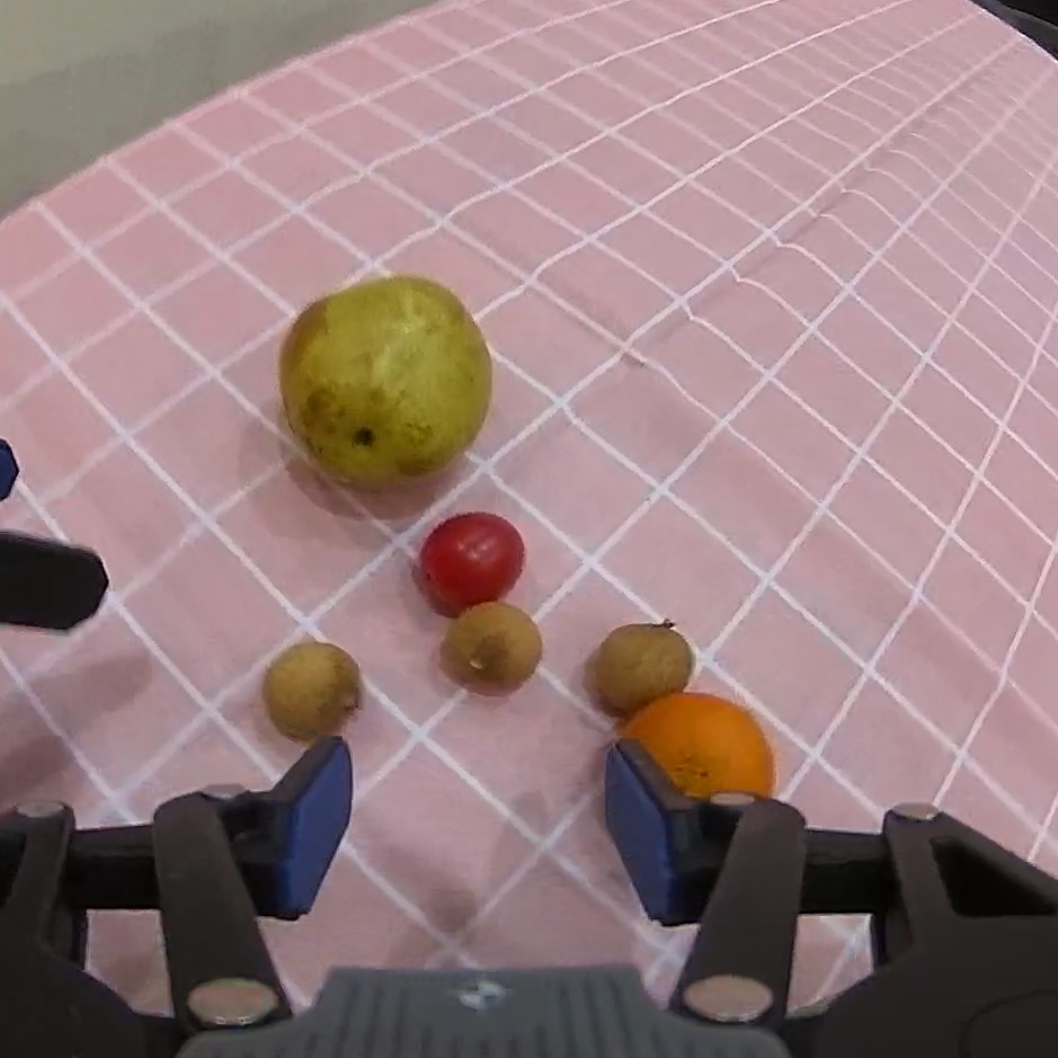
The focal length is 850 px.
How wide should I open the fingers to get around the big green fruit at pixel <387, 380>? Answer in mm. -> Approximately 61 millimeters.
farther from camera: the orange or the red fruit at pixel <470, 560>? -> The red fruit.
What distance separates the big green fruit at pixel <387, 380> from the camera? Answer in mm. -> Approximately 219 millimeters.
